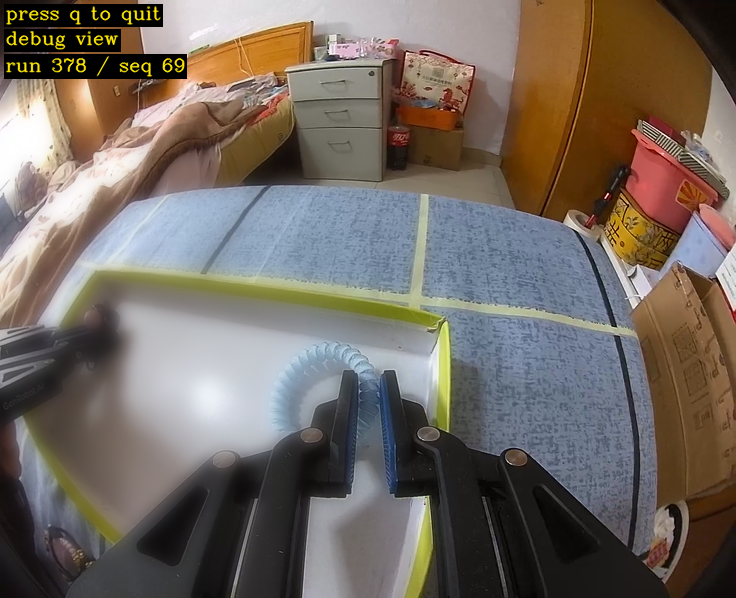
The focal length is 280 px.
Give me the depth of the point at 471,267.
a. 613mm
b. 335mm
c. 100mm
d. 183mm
d
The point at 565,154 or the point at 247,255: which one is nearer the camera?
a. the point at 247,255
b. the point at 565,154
a
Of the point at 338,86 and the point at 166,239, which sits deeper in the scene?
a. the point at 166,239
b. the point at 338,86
b
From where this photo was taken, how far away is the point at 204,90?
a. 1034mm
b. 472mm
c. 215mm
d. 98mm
a
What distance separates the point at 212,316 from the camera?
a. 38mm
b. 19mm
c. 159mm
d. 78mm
c
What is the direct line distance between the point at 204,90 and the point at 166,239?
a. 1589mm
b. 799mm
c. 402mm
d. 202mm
a
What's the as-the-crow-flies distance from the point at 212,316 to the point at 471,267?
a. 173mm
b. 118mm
a
